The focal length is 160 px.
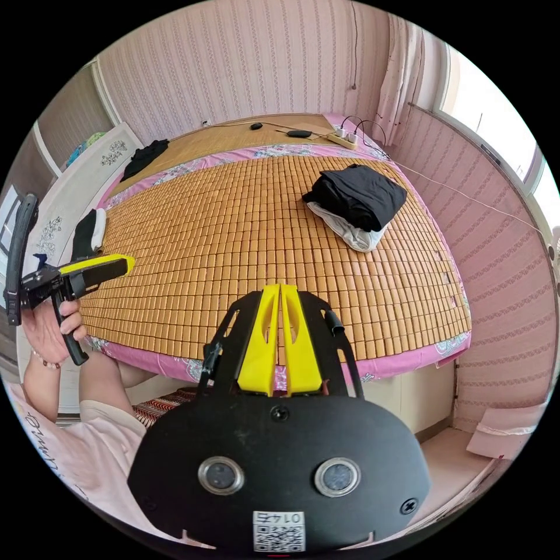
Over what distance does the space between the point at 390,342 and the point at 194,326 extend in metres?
0.508

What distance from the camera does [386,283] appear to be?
400 millimetres

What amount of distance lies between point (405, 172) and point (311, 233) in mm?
741

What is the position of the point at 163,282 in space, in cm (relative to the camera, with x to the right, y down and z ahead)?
(-37.9, -1.0, 44.8)

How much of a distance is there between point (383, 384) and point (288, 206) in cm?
109.5

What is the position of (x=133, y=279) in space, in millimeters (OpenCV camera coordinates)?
(-547, -23, 463)

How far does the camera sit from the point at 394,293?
1.270ft

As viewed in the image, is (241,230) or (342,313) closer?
(342,313)

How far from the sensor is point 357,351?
0.341 metres

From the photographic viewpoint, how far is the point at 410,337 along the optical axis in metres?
0.338

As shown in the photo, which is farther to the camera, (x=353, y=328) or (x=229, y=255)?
(x=229, y=255)

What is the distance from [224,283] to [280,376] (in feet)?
0.911

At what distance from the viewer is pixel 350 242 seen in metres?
0.435

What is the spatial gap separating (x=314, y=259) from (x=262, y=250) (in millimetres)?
149

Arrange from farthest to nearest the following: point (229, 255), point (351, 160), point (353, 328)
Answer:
point (351, 160)
point (229, 255)
point (353, 328)

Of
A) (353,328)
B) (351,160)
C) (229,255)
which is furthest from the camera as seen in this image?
(351,160)

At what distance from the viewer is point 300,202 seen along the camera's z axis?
53.0 cm

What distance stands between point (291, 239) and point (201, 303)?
1.031ft

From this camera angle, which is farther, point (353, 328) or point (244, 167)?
point (244, 167)

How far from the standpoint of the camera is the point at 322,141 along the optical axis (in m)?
0.754

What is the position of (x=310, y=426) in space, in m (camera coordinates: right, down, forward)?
(0.010, 0.044, 0.040)

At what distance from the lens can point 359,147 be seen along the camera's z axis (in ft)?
2.376

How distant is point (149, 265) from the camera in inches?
18.93
